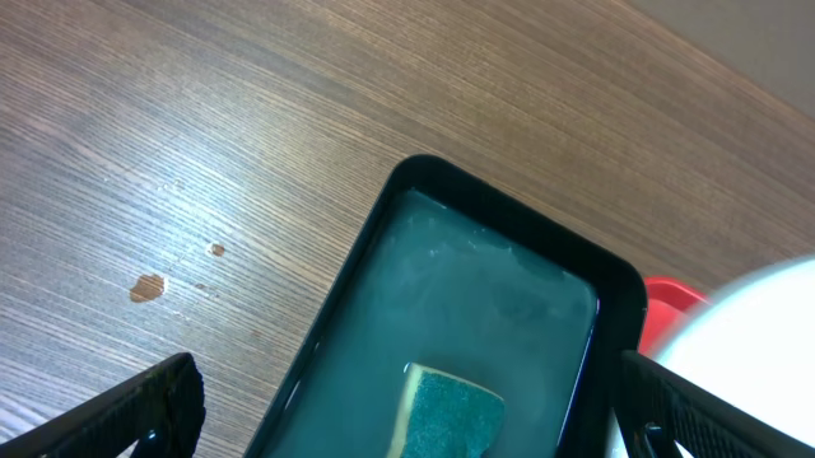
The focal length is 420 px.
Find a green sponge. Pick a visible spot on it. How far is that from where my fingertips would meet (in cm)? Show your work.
Where the fingertips would meet: at (403, 375), depth ~ 9.5 cm
Green sponge: at (451, 411), depth ~ 23.0 cm
Forward = object depth - fingertip depth = 23.0 - 9.5 = 13.5 cm
Right of the fingertips ~ 2.5 cm
Down from the fingertips ~ 6.8 cm
Distance = sqrt(forward**2 + right**2 + down**2) = sqrt(13.5**2 + 2.5**2 + 6.8**2) = 15.3 cm
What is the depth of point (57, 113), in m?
0.249
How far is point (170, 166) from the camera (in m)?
0.257
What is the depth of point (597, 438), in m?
0.247
